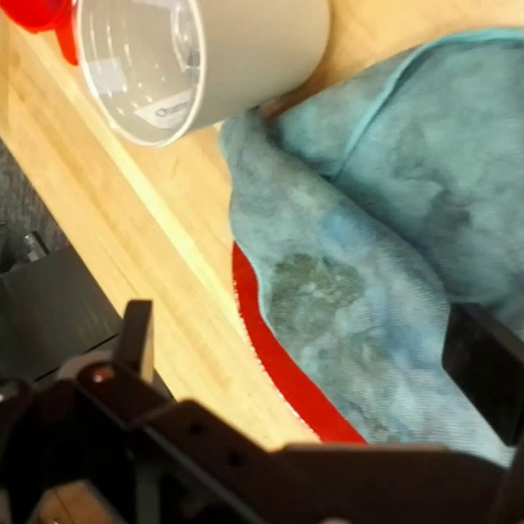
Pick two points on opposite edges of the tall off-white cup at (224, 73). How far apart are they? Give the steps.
Real span ≈ 13.1 cm
Opposite edges: (84, 73), (311, 73)
Apparent span = 311 − 84 = 227 px
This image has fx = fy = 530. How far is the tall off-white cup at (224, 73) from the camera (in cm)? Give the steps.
Distance from the camera = focal length × real span / apparent span = 530 × 13.1 / 227 = 30.6 cm
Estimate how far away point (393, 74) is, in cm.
26.9
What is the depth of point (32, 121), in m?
0.627
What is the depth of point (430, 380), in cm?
27.7
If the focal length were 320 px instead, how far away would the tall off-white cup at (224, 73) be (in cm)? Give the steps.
Distance from the camera = focal length × real span / apparent span = 320 × 13.1 / 227 = 18.5 cm
